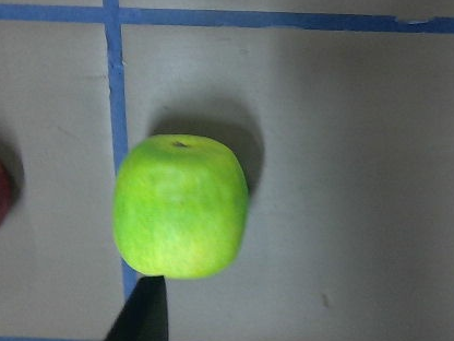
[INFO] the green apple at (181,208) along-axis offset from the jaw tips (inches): 3.9
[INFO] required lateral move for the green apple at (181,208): left
